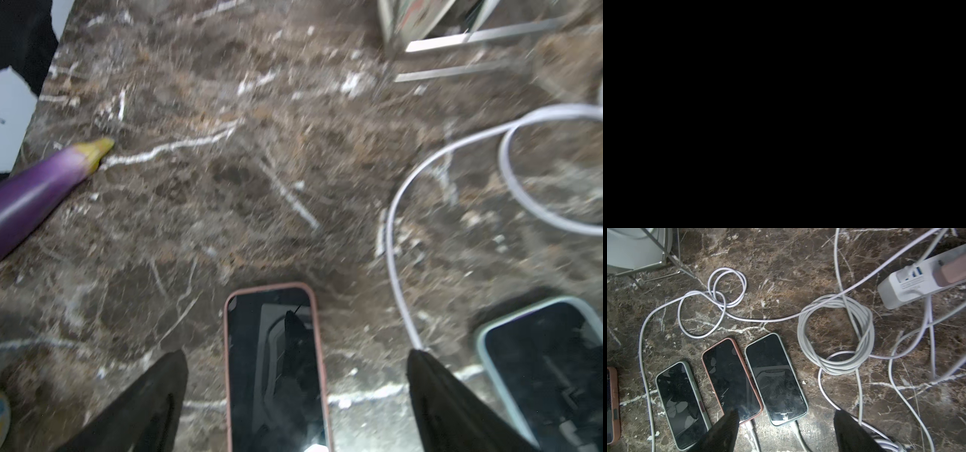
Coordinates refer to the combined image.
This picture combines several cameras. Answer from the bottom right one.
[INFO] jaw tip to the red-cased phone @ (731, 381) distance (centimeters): 18
